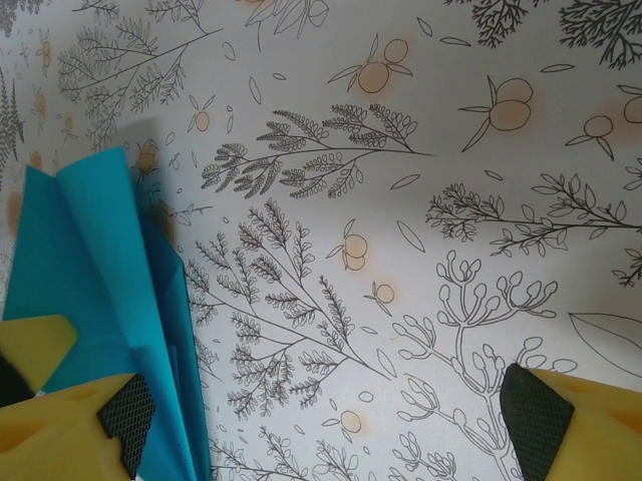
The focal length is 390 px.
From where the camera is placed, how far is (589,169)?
0.10m

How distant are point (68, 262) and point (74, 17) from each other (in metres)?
0.16

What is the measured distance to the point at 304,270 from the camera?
160 millimetres

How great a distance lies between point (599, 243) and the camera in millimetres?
105

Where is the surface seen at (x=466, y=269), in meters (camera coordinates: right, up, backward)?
(0.046, -0.009, -0.125)

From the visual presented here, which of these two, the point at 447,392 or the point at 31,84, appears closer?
the point at 447,392

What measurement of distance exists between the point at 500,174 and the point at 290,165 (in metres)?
0.08

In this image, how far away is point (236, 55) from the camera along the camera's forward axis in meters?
0.17

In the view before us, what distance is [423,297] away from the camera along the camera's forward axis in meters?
0.13

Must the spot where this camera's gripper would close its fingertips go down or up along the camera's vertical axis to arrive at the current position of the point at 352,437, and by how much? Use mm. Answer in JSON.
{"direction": "down", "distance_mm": 42}

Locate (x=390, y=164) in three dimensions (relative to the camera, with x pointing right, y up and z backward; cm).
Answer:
(2.3, 2.6, -13.6)

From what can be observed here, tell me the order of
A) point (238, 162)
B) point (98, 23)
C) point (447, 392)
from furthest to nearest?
point (98, 23) → point (238, 162) → point (447, 392)

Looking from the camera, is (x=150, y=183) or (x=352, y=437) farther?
(x=150, y=183)

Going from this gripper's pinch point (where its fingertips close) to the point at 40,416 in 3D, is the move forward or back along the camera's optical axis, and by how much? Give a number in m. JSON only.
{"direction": "back", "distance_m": 0.023}

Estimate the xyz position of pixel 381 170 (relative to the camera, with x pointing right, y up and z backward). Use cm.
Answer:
(2.0, 2.4, -13.8)

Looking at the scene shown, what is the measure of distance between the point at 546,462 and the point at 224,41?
187 millimetres

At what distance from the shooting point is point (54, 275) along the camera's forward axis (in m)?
0.20

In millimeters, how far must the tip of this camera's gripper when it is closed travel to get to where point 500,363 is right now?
61

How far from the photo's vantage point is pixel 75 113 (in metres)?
0.25

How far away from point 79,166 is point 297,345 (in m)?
0.15

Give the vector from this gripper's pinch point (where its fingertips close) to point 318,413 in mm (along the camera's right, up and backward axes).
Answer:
(-3, -36, -69)

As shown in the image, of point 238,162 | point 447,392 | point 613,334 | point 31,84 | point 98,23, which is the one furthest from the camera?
point 31,84

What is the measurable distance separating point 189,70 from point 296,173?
83 millimetres

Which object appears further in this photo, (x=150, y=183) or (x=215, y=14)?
(x=150, y=183)

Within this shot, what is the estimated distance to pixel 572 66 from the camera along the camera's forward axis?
10.5cm

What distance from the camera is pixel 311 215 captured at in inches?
6.14

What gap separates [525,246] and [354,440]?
0.10m
